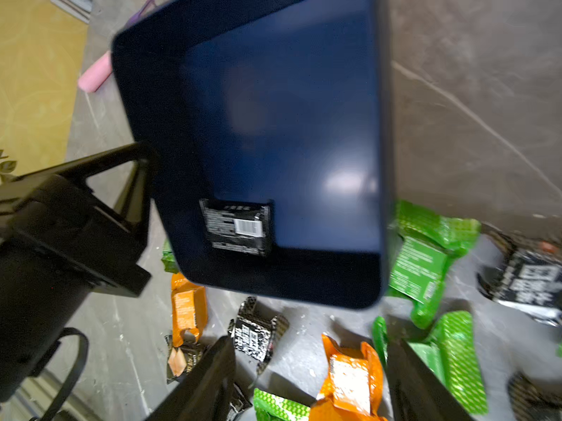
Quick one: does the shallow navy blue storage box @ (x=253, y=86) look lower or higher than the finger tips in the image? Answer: Higher
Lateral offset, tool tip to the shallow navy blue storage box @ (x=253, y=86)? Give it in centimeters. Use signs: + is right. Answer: -5
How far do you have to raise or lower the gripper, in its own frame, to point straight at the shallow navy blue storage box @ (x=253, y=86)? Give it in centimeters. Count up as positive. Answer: 9
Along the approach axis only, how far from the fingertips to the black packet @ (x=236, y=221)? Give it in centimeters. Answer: 15
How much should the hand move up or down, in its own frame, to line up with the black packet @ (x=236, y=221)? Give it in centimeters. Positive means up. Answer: -3
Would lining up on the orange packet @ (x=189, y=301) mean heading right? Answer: No
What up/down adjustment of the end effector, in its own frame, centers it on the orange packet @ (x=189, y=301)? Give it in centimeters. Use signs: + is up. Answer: -13
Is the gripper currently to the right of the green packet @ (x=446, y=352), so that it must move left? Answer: No
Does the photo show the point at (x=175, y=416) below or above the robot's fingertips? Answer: Below
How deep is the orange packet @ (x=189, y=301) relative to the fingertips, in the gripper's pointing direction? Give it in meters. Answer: 0.15
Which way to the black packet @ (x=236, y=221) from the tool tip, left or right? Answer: left
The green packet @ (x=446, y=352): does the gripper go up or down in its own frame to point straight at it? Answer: down
